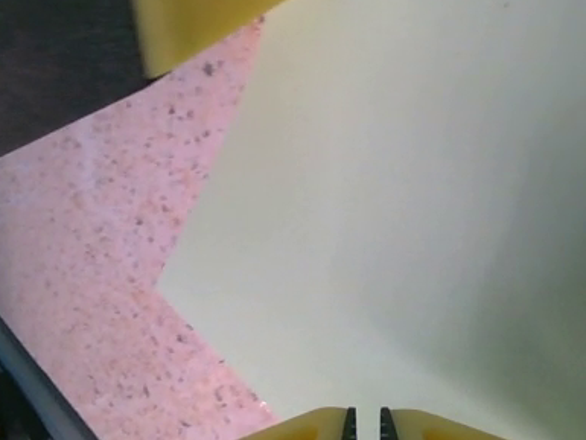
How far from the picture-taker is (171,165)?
17.0cm

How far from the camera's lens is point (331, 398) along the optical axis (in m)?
0.133

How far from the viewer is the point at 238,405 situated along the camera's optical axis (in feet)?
0.577

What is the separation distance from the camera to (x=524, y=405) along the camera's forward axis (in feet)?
0.299

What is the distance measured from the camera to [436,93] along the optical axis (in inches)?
3.60

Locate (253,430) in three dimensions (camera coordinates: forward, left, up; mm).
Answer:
(172, 11, -60)

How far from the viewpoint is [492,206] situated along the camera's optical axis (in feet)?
0.282

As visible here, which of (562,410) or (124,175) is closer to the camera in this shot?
(562,410)

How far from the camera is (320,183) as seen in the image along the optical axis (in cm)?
11.7

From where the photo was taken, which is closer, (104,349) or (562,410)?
(562,410)

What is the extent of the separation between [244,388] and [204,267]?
36mm

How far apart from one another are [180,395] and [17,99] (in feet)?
0.473

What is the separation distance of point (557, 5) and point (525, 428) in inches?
2.54

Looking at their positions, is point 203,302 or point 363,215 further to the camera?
point 203,302

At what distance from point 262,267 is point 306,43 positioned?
0.172ft

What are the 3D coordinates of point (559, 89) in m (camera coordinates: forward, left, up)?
(0.074, -0.035, 0.017)

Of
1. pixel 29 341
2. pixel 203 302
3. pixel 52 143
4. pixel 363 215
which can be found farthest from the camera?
pixel 29 341

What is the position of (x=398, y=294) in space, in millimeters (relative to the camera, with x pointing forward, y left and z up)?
(105, -19, -13)

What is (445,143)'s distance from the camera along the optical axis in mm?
91

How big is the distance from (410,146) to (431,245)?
17mm

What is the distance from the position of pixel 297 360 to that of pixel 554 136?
8.4 cm

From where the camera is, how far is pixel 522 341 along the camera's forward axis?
0.088 meters

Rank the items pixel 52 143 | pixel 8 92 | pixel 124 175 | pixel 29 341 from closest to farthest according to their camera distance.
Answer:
1. pixel 8 92
2. pixel 124 175
3. pixel 52 143
4. pixel 29 341
